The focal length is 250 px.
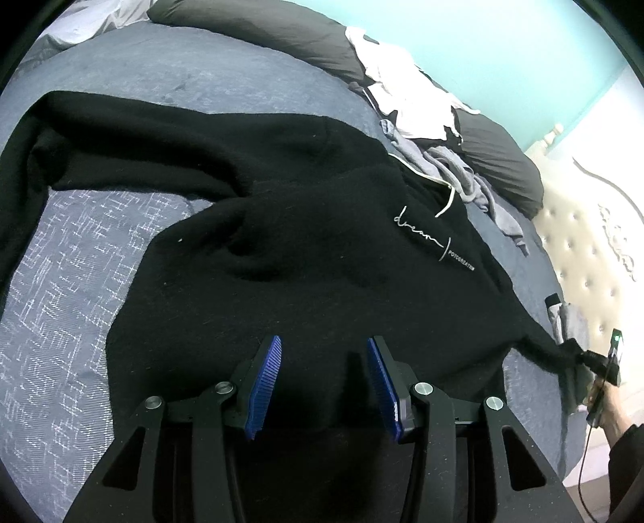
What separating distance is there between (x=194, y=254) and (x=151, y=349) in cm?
7.0

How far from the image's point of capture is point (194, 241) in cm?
14.9

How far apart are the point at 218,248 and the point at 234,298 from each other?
0.123ft

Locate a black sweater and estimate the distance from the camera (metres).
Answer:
(302, 241), 0.177 metres

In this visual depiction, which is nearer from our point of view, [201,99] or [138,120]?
[138,120]

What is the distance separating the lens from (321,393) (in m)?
0.145

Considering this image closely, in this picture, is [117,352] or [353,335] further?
[353,335]

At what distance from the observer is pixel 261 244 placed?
168mm

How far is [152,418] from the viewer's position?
55 mm

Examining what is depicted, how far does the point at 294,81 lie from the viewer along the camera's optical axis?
0.406 meters

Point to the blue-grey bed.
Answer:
(81, 262)

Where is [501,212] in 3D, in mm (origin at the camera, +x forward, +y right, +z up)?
(633, 578, 200)

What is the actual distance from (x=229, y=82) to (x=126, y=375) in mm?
423

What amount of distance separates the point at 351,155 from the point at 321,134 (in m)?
0.043

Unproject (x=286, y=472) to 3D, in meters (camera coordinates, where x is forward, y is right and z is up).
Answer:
(0.115, -0.022, -0.121)

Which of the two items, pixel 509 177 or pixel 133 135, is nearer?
pixel 133 135

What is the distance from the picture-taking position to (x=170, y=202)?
0.162m

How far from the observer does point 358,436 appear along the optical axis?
5.46 inches

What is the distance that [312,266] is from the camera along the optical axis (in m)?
0.182
